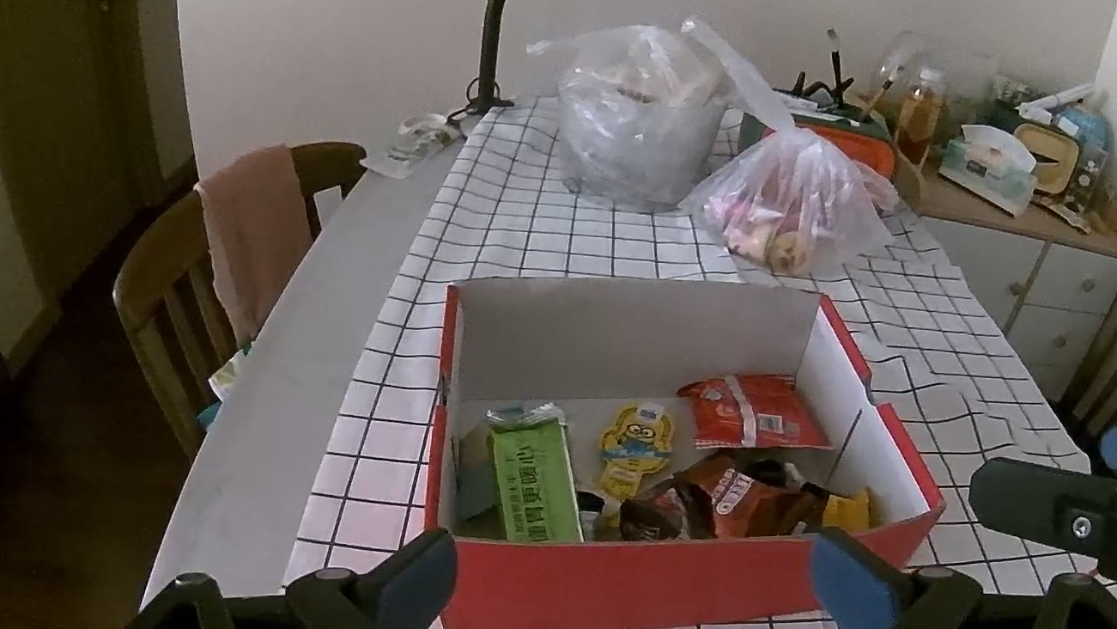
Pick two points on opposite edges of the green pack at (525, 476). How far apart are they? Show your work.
Physical size ~ 4.4 cm
Opposite edges: (496, 481), (572, 470)
Size in pixels = sqrt((572 - 496)**2 + (481 - 470)**2) = 77 px
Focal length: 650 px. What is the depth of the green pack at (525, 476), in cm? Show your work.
Depth = focal length * physical size / size in pixels = 650 * 4.4 / 77 = 37.1 cm
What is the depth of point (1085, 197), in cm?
100.0
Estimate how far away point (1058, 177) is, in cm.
99.6
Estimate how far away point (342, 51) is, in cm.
92.8
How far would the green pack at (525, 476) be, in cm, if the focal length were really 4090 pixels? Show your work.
Depth = focal length * physical size / size in pixels = 4090 * 4.4 / 77 = 233.7 cm
